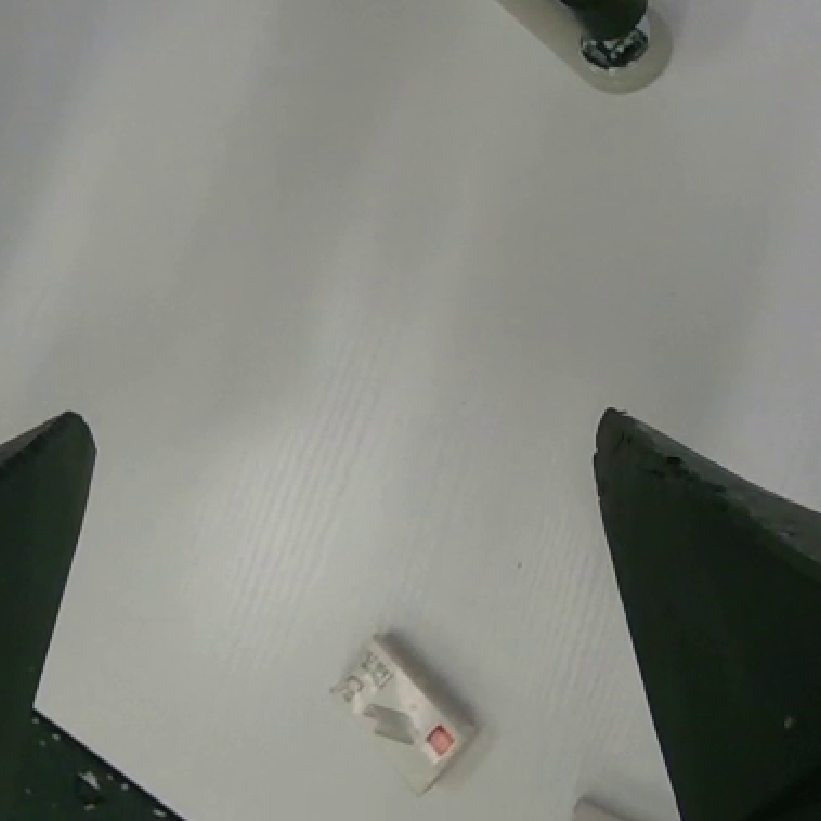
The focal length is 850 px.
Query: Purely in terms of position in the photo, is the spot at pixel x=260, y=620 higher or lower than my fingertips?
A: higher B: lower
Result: B
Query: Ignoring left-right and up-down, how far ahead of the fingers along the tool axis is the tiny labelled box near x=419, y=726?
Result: 0.8 cm.
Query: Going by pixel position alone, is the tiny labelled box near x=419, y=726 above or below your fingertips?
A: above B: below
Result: B
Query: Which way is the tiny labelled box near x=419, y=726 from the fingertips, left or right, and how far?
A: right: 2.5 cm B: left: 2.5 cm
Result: A
